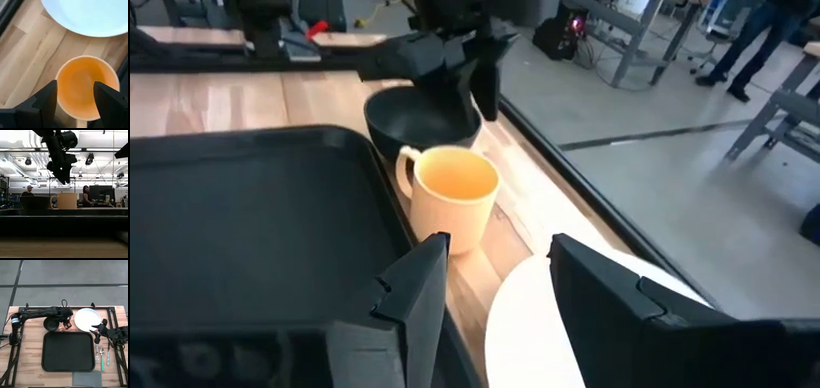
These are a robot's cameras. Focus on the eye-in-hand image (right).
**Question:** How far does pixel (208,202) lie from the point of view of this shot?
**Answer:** The camera is 375 millimetres from pixel (208,202).

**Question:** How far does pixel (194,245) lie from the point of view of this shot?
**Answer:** The camera is 334 millimetres from pixel (194,245).

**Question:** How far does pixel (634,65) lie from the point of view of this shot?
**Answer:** The camera is 3570 millimetres from pixel (634,65).

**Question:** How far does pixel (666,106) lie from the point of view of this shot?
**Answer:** The camera is 3325 millimetres from pixel (666,106).

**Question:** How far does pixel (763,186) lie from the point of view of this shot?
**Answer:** The camera is 2532 millimetres from pixel (763,186).

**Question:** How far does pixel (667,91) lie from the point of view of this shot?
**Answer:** The camera is 3632 millimetres from pixel (667,91).

